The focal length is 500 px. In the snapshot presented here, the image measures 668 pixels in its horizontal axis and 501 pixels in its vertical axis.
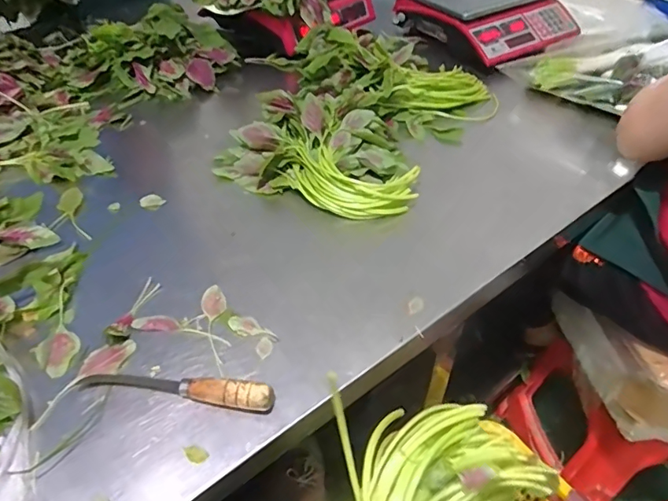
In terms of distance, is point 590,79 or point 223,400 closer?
point 223,400

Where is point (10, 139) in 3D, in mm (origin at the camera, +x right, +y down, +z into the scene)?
(-502, -172, 771)

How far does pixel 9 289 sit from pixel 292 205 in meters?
0.365

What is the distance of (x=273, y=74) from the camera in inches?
42.39

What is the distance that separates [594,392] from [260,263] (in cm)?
63.6

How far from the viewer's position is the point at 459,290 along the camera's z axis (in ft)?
2.000

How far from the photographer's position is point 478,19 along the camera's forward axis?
3.292ft

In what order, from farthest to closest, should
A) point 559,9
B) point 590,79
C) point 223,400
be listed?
point 559,9, point 590,79, point 223,400

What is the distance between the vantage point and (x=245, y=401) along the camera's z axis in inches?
19.33

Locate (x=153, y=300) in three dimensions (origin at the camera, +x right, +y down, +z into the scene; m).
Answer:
(-0.219, 0.061, 0.604)

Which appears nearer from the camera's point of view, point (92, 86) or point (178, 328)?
point (178, 328)

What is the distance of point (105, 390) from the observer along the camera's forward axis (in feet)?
1.699

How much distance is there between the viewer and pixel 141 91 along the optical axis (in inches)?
36.26

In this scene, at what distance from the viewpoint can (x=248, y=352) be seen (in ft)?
1.800

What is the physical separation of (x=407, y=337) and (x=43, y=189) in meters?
0.567

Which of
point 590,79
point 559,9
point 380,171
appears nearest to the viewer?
point 380,171

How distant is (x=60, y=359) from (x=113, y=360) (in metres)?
0.059

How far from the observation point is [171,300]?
60.5 centimetres

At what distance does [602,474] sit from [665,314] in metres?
0.404

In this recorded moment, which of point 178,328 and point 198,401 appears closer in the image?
point 198,401

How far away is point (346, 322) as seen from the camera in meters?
0.580

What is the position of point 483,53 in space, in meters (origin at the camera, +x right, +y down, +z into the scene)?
(0.294, -0.388, 0.978)

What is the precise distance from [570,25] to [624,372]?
727mm
